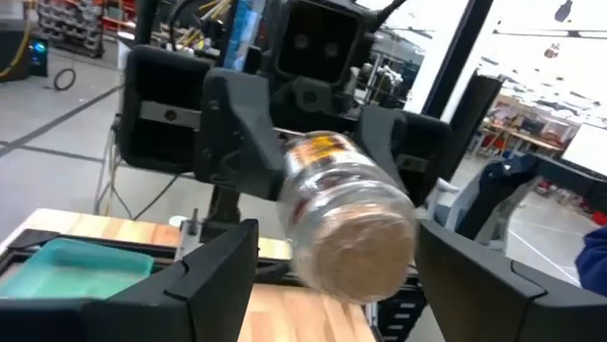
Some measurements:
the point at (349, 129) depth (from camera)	19.8 centimeters
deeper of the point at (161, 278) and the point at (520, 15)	The point at (520, 15)
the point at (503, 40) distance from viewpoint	413.4 centimeters
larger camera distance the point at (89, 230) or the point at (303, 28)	The point at (89, 230)
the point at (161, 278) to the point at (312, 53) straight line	15.9 centimeters
